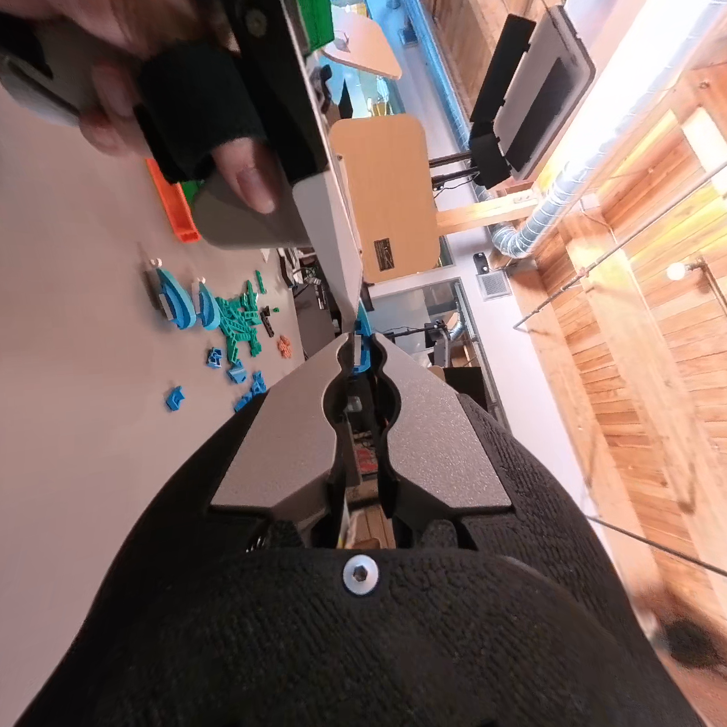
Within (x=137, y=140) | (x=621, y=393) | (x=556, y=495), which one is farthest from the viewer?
(x=621, y=393)

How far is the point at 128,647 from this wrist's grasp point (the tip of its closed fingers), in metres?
0.127

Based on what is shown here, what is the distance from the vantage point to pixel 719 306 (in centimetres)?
225.4

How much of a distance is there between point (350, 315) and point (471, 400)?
0.073 meters

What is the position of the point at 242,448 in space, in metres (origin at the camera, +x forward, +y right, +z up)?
(0.078, -0.031, -0.022)

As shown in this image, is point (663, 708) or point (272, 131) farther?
point (272, 131)

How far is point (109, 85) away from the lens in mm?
100

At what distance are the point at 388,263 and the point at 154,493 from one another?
68.5 centimetres

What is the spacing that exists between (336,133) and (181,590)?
785mm

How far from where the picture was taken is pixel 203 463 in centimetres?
7.4

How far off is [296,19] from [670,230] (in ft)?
11.690

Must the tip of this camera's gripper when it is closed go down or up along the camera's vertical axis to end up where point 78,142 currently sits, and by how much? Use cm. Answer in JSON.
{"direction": "up", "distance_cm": 10.3}

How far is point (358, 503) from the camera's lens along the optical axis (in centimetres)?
397.7

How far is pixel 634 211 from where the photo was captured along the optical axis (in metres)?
2.726

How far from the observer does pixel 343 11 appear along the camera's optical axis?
91.8 centimetres

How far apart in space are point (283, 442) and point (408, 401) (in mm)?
38

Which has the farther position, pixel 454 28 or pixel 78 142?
pixel 454 28

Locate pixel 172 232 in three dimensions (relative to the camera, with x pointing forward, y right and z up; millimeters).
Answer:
(233, -146, 100)

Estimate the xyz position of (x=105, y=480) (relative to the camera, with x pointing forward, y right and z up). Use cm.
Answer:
(13.2, -11.2, -5.1)

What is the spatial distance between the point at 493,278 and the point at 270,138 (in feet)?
15.466

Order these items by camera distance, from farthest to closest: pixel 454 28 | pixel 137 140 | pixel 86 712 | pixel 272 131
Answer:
pixel 454 28 > pixel 137 140 > pixel 272 131 > pixel 86 712

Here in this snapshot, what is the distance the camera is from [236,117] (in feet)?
0.300

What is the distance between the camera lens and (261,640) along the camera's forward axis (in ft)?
0.142

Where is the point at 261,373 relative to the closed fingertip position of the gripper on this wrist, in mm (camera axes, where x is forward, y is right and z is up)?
(192, -115, -25)

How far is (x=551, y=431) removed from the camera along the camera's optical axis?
384.5 cm

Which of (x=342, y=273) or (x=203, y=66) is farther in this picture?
(x=342, y=273)

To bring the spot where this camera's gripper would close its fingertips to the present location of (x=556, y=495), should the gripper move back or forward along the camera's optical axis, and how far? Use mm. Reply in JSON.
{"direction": "back", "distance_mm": 87}
